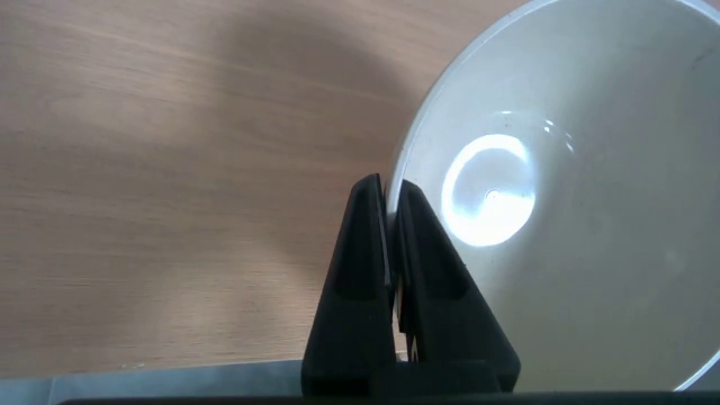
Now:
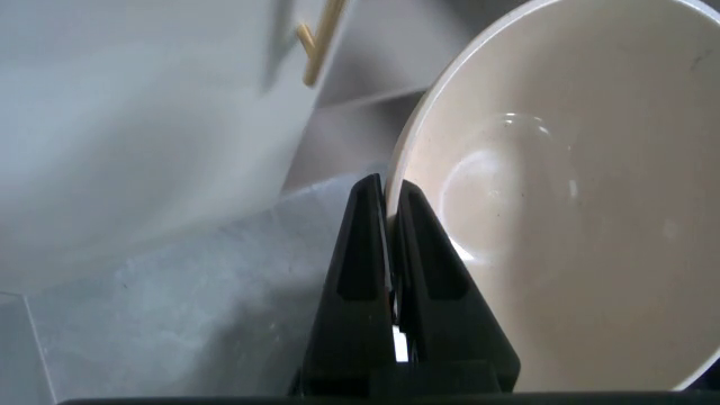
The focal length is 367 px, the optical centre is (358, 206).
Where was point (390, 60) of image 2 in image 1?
hidden
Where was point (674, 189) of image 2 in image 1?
out of view
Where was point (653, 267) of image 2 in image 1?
out of view
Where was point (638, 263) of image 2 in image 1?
out of view
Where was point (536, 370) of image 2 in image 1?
out of view
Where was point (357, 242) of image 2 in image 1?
on the gripper
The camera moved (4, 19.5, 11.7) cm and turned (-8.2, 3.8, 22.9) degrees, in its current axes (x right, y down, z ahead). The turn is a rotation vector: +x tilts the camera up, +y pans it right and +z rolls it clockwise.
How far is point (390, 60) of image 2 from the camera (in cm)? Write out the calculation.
Match in image 1: hidden, so can't triangulate
Estimated depth ≈ 52.5 cm
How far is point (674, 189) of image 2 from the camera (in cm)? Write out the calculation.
Match in image 1: out of view, so can't triangulate
Estimated depth ≈ 14.2 cm
